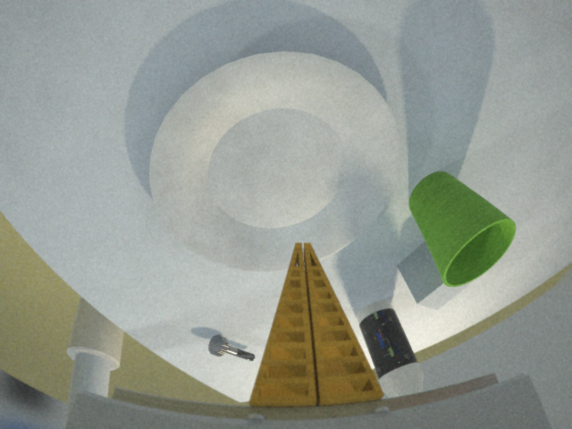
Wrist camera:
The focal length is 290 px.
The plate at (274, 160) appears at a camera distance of 203 millimeters.
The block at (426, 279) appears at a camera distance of 286 millimeters.
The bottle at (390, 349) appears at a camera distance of 318 millimeters.
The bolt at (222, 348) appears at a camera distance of 336 millimeters.
